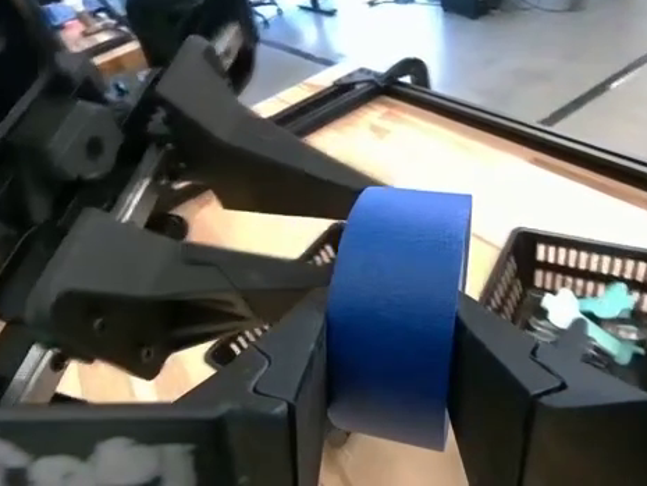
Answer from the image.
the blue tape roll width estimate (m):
0.024
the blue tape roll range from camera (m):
0.088
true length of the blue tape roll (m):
0.054
